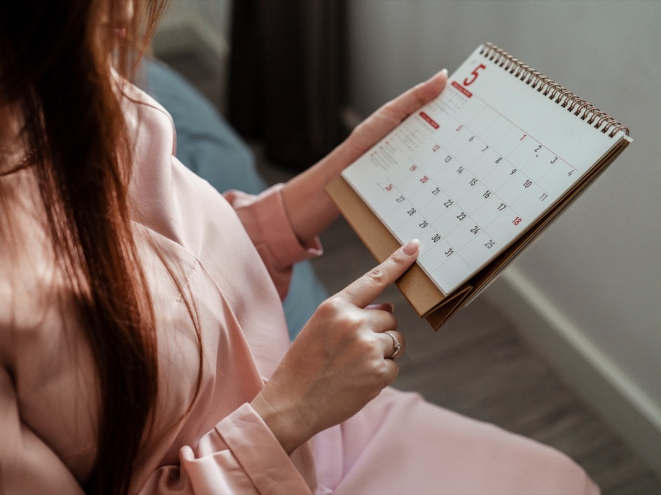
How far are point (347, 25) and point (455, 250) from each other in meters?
1.20

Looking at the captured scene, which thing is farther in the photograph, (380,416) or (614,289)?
(614,289)

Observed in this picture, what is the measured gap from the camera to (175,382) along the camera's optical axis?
0.53 m

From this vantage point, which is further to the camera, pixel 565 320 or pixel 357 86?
pixel 357 86

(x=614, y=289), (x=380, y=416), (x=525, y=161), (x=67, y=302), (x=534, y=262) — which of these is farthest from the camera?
(x=534, y=262)

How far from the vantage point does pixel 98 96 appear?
45cm

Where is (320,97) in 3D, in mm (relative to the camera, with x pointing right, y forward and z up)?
(-28, 1686, 425)

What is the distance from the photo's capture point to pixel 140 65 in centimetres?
57

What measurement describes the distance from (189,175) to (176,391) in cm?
28

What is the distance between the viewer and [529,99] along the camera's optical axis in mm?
639

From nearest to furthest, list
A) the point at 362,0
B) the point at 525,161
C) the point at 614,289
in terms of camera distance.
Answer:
the point at 525,161 → the point at 614,289 → the point at 362,0

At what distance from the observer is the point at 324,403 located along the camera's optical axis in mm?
574

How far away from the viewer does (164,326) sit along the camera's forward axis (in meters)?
0.53

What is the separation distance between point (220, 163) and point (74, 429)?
902 mm

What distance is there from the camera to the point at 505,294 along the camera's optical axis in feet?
4.49

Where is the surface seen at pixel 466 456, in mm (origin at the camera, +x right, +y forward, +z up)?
(164, 722, -253)

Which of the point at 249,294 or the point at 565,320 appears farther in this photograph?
the point at 565,320

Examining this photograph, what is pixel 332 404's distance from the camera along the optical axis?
1.88ft

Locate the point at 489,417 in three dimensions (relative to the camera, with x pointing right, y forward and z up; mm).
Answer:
(319, 1204, -343)

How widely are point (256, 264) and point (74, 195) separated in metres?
0.30

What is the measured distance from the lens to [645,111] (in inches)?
35.5

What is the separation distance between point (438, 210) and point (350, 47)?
116 centimetres

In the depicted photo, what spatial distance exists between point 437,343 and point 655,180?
1.95 feet
